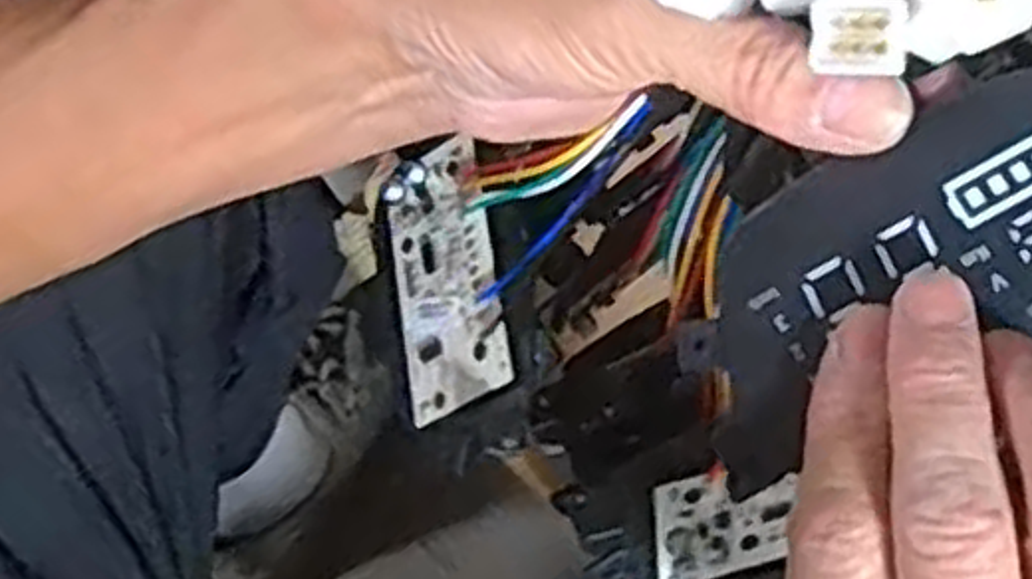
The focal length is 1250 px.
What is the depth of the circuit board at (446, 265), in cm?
36.8
